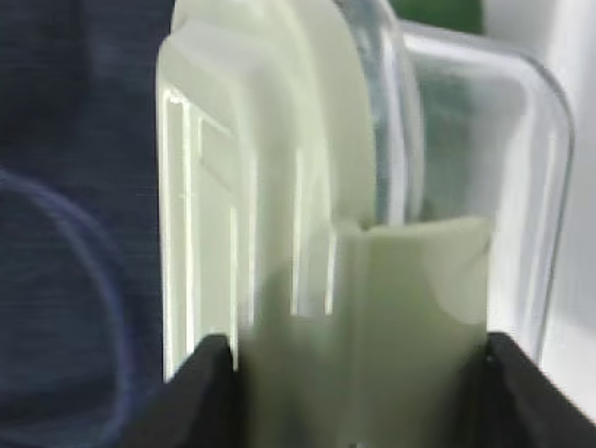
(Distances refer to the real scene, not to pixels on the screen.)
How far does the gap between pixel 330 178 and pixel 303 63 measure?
0.019m

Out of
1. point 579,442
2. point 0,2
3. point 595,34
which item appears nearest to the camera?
point 579,442

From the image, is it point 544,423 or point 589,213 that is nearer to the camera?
point 544,423

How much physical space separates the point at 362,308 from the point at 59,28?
0.869 ft

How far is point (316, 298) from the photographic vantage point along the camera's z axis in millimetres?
103

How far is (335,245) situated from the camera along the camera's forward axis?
99 millimetres

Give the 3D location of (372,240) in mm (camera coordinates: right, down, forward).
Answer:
(10, 2, 98)

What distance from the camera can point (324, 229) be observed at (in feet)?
0.331

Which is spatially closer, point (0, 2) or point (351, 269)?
point (351, 269)

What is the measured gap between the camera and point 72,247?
342 mm

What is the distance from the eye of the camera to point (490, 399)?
99 mm

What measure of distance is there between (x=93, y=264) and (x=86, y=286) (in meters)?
0.017

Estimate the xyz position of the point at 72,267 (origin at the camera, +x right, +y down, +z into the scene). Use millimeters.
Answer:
(-104, 20, 343)

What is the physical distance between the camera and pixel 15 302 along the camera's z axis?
0.343 meters

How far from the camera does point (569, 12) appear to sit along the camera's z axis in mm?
202

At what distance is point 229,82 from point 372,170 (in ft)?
0.094

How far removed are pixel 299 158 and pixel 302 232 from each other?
11mm

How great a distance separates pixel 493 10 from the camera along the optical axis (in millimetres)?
234

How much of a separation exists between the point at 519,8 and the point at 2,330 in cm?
26.6

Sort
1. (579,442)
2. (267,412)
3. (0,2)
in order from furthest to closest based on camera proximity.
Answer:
(0,2) → (267,412) → (579,442)

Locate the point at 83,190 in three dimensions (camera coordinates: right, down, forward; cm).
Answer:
(-10.0, -1.6, 34.6)

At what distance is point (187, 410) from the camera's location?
9.3 cm

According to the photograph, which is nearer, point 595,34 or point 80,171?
point 595,34
